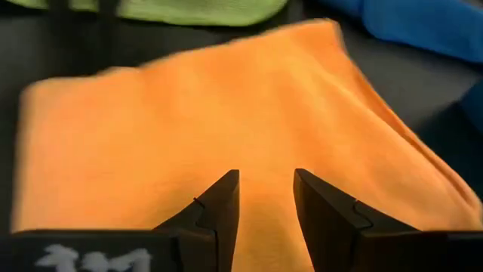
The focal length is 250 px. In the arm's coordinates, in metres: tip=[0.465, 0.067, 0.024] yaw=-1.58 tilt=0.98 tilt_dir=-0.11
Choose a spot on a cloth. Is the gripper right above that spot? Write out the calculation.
Cloth: at (436, 26)
Spot straight below the gripper: (258, 194)
Error right in the picture ≈ 0.190 m
Error up in the picture ≈ 0.191 m
Picture right, in the arm's axes = (cos(yaw), sin(yaw)) = (cos(-1.58), sin(-1.58)) = (-0.009, -1.000)
Picture up, in the arm's axes = (-sin(yaw), cos(yaw)) = (1.000, -0.009)
Move = error right × picture right + error up × picture up = 0.190 × (-0.009, -1.000) + 0.191 × (1.000, -0.009) = (0.189, -0.192) m
Goal = tip + move = (0.465, 0.067) + (0.189, -0.192) = (0.654, -0.125) m
Length of the move = √(0.189² + (-0.192)²) = 0.269 m
Lined up (within 0.02 m)? 0.269 ≥ 0.02, so no
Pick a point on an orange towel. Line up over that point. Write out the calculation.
Orange towel: at (260, 105)
Spot straight below the gripper: (258, 194)
Error right in the picture ≈ 0.002 m
Error up in the picture ≈ 0.058 m
Picture right, in the arm's axes = (cos(yaw), sin(yaw)) = (cos(-1.58), sin(-1.58)) = (-0.009, -1.000)
Picture up, in the arm's axes = (-sin(yaw), cos(yaw)) = (1.000, -0.009)
Move = error right × picture right + error up × picture up = 0.002 × (-0.009, -1.000) + 0.058 × (1.000, -0.009) = (0.058, -0.003) m
Goal = tip + move = (0.465, 0.067) + (0.058, -0.003) = (0.523, 0.064) m
Length of the move = √(0.058² + (-0.003)²) = 0.058 m
Lined up before moving (within 0.02 m)? 0.058 ≥ 0.02, so no
